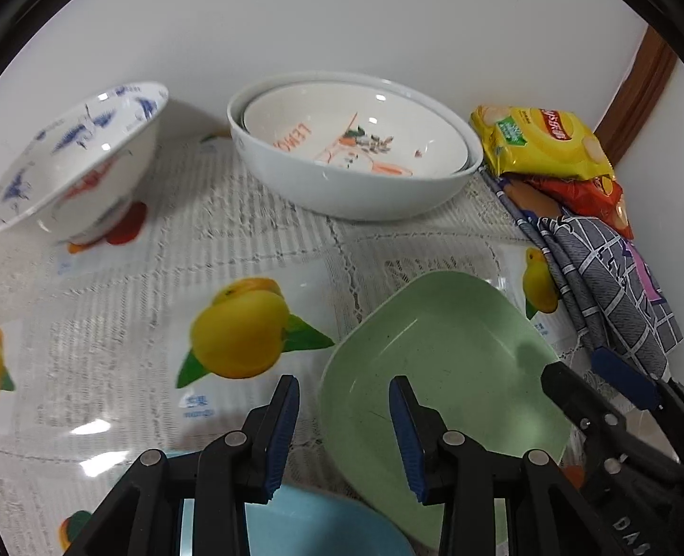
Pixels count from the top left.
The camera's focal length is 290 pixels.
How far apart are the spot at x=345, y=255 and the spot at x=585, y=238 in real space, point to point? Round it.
24 cm

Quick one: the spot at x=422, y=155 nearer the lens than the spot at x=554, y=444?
nope

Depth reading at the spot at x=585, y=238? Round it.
21 cm

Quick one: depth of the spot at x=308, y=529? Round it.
9 cm

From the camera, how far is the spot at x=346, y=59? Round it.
24 cm

